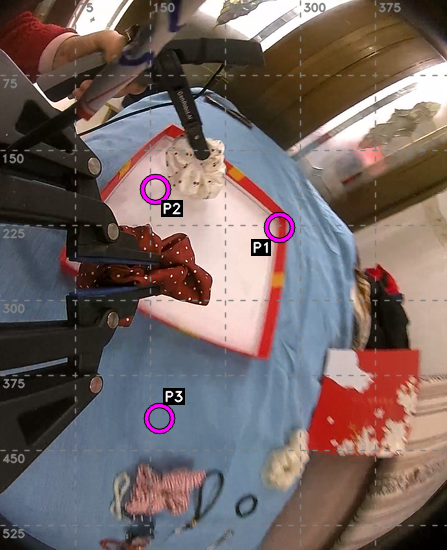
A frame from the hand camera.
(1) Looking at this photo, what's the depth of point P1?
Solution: I'd estimate 370mm.
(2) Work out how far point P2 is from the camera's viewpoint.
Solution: Approximately 249mm.
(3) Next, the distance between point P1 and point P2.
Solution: Roughly 232mm in a straight line.
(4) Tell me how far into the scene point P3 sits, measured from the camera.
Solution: Approximately 180mm.
